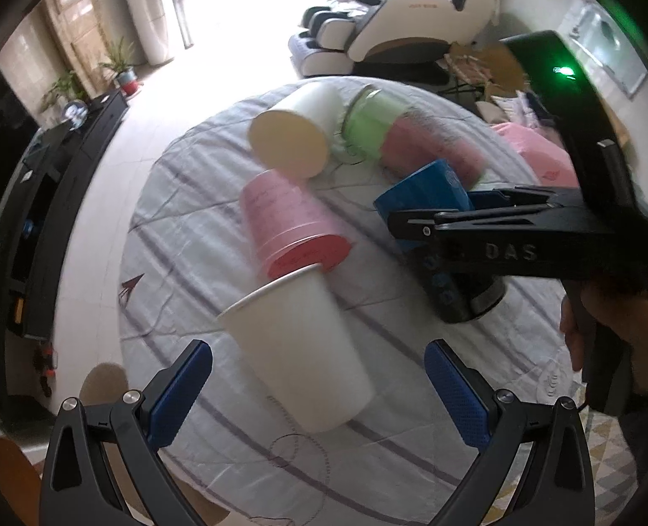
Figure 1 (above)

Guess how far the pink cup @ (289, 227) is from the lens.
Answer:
14.8 cm.
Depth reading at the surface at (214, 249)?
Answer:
19.5 cm.
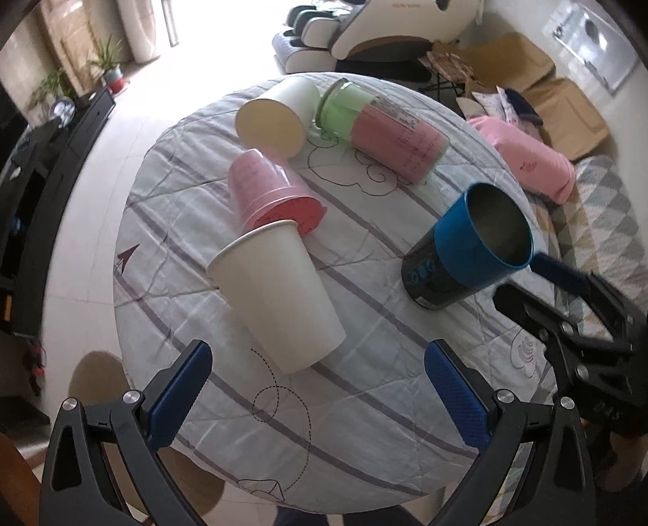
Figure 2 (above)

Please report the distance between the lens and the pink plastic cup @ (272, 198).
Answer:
16.7 cm.
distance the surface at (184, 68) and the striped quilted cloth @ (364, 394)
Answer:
218.5 cm.
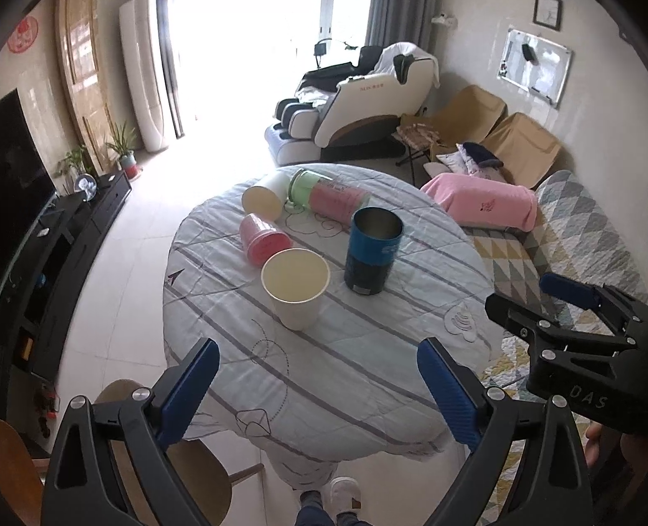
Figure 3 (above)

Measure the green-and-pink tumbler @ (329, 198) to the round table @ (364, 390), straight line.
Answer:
29.3 cm.
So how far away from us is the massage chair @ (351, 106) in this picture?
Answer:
150.4 cm.
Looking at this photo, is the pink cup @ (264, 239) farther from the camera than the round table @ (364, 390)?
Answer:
Yes.
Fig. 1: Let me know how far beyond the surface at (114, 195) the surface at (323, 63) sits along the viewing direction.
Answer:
27.9 cm.
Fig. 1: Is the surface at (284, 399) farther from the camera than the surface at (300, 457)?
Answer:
No.
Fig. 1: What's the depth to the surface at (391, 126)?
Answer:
19.0 cm.
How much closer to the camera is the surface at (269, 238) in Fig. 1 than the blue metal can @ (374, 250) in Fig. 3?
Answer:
14.5 cm.
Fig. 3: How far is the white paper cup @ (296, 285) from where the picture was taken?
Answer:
30.5 cm.
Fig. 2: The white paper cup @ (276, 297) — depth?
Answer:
14.8 cm.
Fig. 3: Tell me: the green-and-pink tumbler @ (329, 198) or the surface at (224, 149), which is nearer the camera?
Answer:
The green-and-pink tumbler @ (329, 198).
